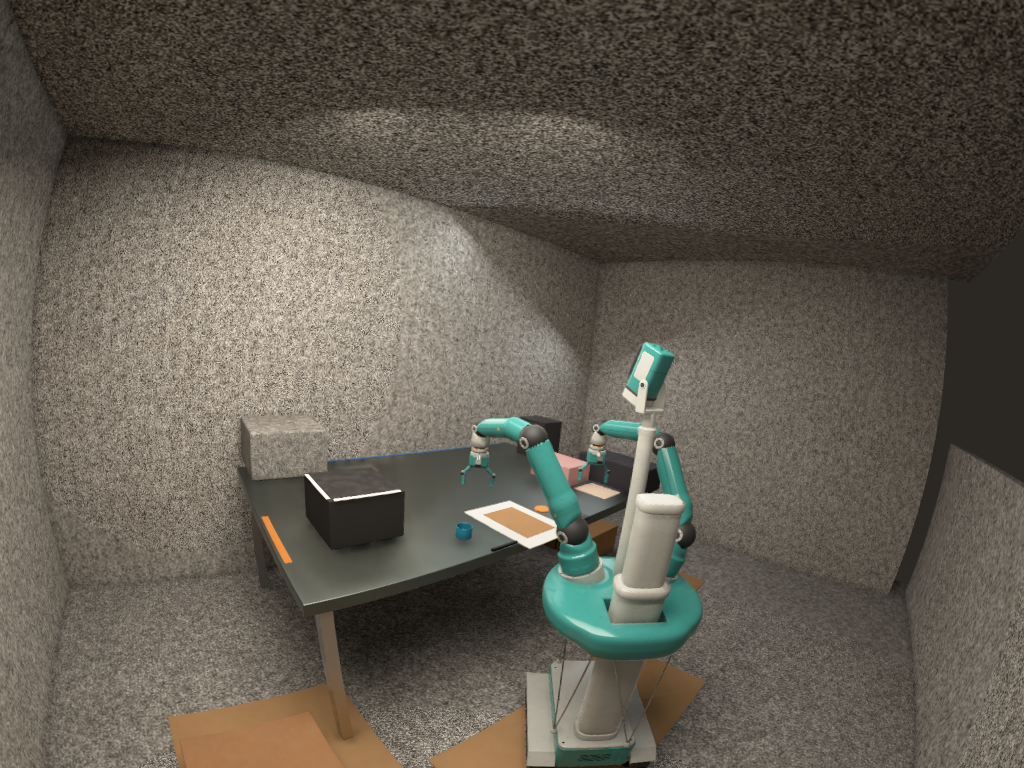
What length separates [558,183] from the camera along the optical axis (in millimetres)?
2230

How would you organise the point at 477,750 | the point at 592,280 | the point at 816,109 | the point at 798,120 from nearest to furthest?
the point at 816,109
the point at 798,120
the point at 477,750
the point at 592,280

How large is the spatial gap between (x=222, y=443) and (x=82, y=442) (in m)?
0.90

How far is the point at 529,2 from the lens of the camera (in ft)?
2.66

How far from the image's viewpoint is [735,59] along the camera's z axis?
2.863 ft

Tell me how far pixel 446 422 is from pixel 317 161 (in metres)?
2.07

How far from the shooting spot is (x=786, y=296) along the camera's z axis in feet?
9.47

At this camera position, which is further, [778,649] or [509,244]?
[509,244]

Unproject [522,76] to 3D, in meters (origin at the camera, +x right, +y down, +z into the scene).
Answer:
(0.038, -1.109, 1.206)

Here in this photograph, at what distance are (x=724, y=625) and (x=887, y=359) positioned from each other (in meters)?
2.33

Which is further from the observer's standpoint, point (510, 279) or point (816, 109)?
point (510, 279)

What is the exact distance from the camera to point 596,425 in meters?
1.62

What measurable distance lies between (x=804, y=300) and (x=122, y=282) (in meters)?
4.67

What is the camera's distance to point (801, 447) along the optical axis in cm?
279.4

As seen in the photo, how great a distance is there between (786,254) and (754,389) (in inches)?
45.97

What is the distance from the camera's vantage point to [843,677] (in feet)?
4.51

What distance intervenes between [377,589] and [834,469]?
131.33 inches

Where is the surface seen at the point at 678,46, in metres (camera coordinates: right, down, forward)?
(0.509, -1.032, 0.895)

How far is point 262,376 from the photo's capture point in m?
2.13

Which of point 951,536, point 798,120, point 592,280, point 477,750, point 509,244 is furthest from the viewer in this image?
point 592,280

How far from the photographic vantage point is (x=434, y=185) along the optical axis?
2.42m

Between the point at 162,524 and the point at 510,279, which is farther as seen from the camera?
the point at 510,279

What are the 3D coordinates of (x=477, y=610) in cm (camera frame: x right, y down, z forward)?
(-20.9, 137.3, 224.6)
